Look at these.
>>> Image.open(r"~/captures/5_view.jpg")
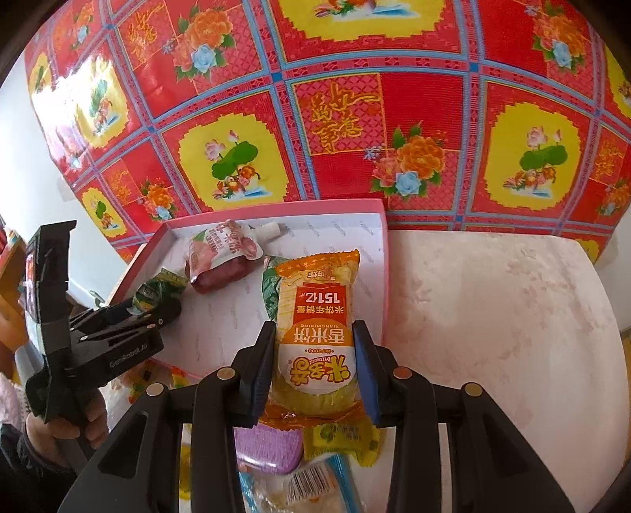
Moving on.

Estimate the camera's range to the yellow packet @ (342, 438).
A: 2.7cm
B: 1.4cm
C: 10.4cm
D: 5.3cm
C
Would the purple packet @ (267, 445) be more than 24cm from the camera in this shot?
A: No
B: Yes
A
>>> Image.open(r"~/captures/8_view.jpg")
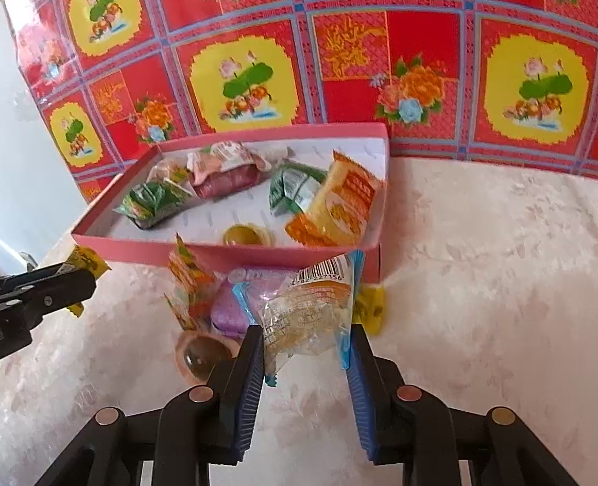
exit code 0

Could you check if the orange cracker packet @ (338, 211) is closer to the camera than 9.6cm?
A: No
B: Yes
A
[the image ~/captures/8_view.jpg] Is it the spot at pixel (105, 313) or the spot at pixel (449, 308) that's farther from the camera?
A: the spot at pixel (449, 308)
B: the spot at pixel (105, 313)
B
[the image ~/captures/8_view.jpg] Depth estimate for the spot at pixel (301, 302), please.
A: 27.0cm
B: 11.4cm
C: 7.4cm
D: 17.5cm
B
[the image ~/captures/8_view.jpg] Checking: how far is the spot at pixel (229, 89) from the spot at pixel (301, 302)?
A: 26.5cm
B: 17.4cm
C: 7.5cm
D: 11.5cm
A
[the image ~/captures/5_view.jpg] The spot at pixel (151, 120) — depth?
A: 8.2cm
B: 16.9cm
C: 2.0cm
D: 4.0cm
B
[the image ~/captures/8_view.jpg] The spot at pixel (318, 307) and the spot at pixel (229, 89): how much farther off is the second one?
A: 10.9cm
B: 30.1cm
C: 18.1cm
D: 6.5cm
C
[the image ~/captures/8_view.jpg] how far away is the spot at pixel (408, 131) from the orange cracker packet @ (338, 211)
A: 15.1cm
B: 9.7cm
A
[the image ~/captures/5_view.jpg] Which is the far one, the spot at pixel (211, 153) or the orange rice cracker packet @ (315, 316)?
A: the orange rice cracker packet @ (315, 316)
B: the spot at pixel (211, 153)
B
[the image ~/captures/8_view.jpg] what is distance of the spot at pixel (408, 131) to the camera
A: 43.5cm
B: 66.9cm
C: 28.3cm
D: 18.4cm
C
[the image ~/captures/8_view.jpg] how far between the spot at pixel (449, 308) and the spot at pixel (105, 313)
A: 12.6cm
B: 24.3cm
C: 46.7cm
B
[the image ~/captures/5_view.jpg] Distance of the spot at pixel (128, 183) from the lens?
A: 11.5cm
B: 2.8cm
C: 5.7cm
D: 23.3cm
D
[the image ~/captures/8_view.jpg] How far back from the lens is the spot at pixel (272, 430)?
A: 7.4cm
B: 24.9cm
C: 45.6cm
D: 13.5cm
D
